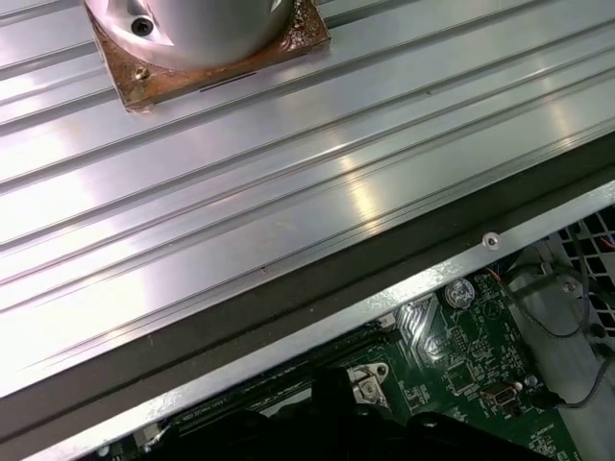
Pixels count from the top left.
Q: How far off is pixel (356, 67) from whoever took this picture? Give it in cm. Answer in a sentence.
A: The camera sees pixel (356, 67) at a depth of 29.4 centimetres.
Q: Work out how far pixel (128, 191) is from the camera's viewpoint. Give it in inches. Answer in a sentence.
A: From the lens, pixel (128, 191) is about 10.2 inches away.
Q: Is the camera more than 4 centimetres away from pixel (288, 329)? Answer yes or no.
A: yes
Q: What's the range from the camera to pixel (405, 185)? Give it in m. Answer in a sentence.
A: Pixel (405, 185) sits 0.283 metres from the camera.
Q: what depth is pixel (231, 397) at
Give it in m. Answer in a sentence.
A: Pixel (231, 397) appears at a camera distance of 0.223 metres.
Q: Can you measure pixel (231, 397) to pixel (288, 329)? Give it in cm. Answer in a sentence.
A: The distance of pixel (231, 397) from pixel (288, 329) is about 15.8 centimetres.
